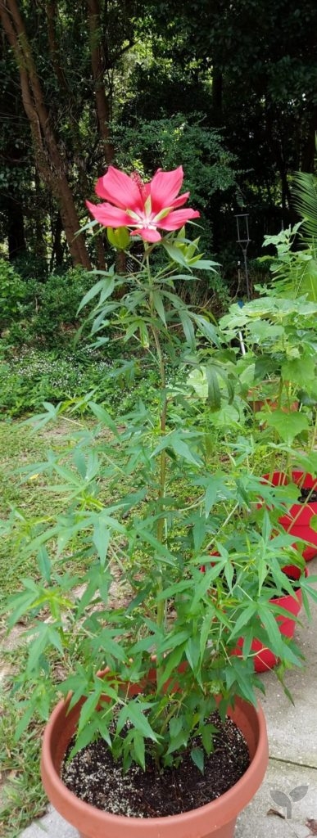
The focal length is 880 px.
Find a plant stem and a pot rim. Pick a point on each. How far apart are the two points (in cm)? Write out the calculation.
Plant stem: pixel (162, 430), depth ≈ 141.6 cm
Pot rim: pixel (160, 822), depth ≈ 129.7 cm
Gap across the image ≈ 57.6 cm
Depth gap = 141.6 − 129.7 = 11.9 cm
Total distance = √(gap across the image² + depth gap²) = √(57.6² + 11.9²) = 58.8 cm
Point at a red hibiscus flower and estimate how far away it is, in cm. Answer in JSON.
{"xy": [142, 203], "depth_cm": 121.2}
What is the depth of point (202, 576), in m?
1.300
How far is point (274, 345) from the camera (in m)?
1.880
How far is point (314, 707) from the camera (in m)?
1.925
